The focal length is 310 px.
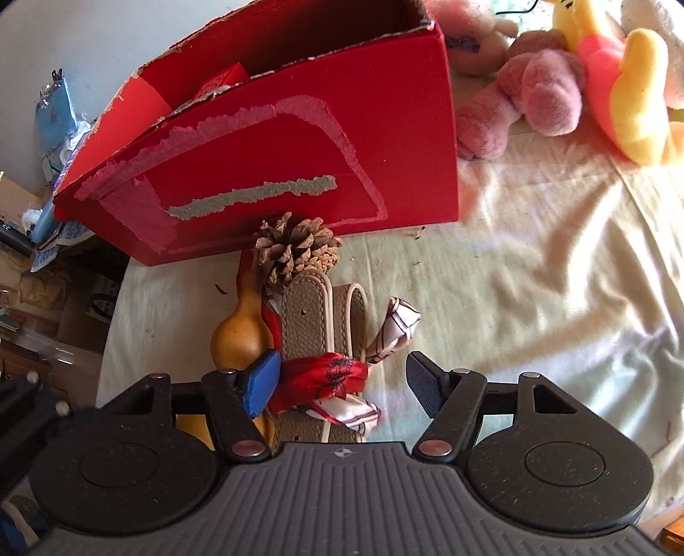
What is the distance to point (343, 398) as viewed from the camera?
11.9 centimetres

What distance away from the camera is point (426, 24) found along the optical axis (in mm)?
87

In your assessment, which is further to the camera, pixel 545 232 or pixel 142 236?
pixel 142 236

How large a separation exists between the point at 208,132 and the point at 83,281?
1.21m

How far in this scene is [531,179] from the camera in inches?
7.24

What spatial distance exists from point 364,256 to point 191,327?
5.56 inches

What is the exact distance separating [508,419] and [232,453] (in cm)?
12.0

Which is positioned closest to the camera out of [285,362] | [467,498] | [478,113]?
[467,498]

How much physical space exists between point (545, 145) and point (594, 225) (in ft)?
0.25

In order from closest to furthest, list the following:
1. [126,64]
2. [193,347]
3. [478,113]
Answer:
[478,113]
[193,347]
[126,64]

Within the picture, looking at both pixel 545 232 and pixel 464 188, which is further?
pixel 464 188

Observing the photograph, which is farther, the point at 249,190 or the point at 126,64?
the point at 126,64

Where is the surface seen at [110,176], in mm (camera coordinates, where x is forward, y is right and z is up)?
(145, -139, 60)

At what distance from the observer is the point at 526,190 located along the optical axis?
0.18 metres

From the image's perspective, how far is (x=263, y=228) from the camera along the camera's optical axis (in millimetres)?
177

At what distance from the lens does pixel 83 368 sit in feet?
4.33

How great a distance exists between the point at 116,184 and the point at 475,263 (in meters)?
0.22

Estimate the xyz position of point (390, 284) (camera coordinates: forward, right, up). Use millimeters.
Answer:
(187, 27, -4)

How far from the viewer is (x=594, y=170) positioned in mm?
169

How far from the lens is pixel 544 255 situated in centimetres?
16.2

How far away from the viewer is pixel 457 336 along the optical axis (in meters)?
0.16

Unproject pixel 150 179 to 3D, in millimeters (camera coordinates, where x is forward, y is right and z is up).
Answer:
(154, -112, 56)

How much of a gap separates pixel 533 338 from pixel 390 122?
13.0cm
